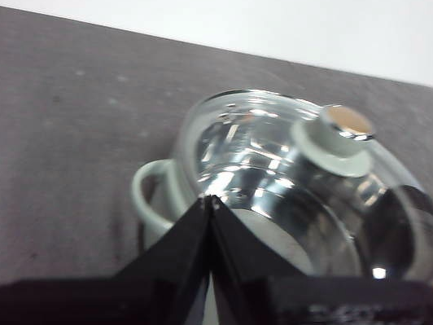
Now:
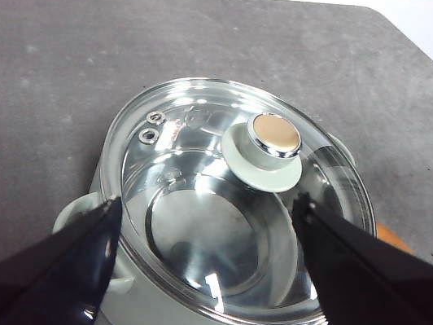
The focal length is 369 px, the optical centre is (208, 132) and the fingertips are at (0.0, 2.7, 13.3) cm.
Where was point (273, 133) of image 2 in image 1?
[347, 122]
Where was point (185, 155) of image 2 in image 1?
[251, 170]
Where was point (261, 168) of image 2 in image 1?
[334, 154]
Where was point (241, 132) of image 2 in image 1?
[314, 125]
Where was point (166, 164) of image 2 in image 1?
[234, 175]
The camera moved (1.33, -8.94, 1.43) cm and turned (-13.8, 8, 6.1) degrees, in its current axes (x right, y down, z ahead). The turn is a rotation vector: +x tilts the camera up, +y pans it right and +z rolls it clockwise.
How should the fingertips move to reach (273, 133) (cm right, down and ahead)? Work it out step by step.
Same point in image 1: (347, 122)
Lens distortion: small
Corrected for the turn = (347, 122) rotated by (13.8, -8, -6.1) degrees = (288, 21)
Parallax in y = 21 - 133 = -112 px
Pixels from centre = 21 - 132 = -111 px
Depth = (focal length × move down - pixels from centre × move ahead) / parallax = (369 × (-8.94) - (-111) × 1.43) / (-112) = (-3298.86 - (-158.73)) / (-112) = -3140.13 / (-112) = 28.0 cm
Right of the camera = (x - centre x) × depth / focal length = (273 - 208) × 28.0 / 369 = 4.9 cm
Down from the camera = (y - centre y) × depth / focal length = (133 - 132) × 28.0 / 369 = 0.1 cm
From the fingertips = (right, down, depth) - fingertips = (4.9, 0.1, 28.0) - (0.0, 2.7, 13.3) = (4.9, -2.6, 14.7) cm
Between the fingers? no
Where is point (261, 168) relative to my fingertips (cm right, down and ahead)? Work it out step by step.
Same point in image 1: (334, 154)
Lens distortion: small
Corrected for the turn = (334, 154) rotated by (13.8, -8, -6.1) degrees = (277, 55)
Parallax in y = 55 - 168 = -113 px
Pixels from centre = 55 - 132 = -77 px
Depth = (focal length × move down - pixels from centre × move ahead) / parallax = (369 × (-8.94) - (-77) × 1.43) / (-113) = (-3298.86 - (-110.11)) / (-113) = -3188.75 / (-113) = 28.2 cm
Right of the camera = (x - centre x) × depth / focal length = (261 - 208) × 28.2 / 369 = 4.1 cm
Down from the camera = (y - centre y) × depth / focal length = (168 - 132) × 28.2 / 369 = 2.8 cm
From the fingertips = (right, down, depth) - fingertips = (4.1, 2.8, 28.2) - (0.0, 2.7, 13.3) = (4.1, 0.1, 14.9) cm
Between the fingers? no
